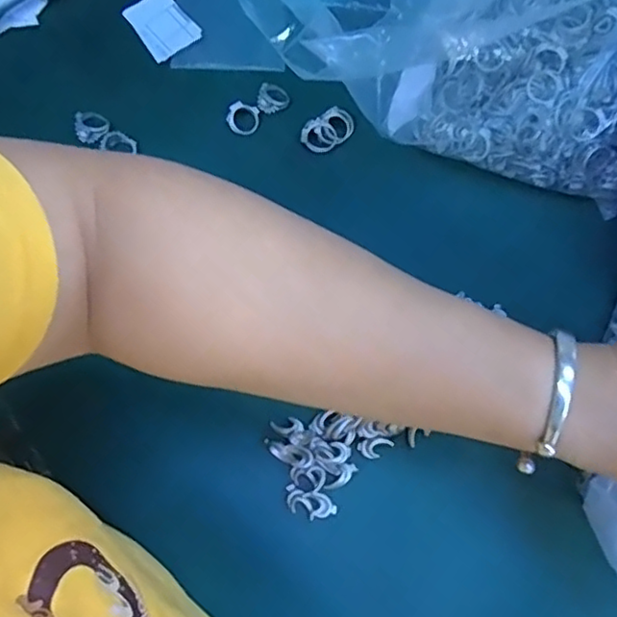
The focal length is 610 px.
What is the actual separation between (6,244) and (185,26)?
32.3 cm

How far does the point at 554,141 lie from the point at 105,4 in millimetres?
330

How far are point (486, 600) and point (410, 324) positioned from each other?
220mm

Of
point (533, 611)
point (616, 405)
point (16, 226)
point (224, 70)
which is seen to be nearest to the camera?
point (16, 226)

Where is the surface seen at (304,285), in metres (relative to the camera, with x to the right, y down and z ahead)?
(-0.001, -0.008, 0.215)

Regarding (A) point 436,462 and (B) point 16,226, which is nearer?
(B) point 16,226

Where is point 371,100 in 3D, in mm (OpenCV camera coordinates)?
(38, -124, 362)

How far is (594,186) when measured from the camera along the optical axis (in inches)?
15.69

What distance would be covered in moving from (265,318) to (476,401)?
7.9 cm

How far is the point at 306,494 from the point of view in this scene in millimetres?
346

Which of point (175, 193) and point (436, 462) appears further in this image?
point (436, 462)

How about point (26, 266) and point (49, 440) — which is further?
point (49, 440)

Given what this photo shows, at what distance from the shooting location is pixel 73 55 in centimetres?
44.4

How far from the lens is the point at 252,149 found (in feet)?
1.393

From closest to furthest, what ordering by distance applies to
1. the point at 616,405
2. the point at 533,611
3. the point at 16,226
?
the point at 16,226 < the point at 616,405 < the point at 533,611

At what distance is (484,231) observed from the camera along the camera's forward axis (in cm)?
44.9

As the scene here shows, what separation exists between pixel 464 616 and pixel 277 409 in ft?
0.516

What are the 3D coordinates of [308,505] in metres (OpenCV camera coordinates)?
(0.001, 0.110, 0.347)

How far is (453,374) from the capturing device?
8.28 inches

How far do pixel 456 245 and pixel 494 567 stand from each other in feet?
0.729

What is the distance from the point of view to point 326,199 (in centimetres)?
44.3

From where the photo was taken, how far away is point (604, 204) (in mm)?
410

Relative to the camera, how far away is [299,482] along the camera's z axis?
350 mm
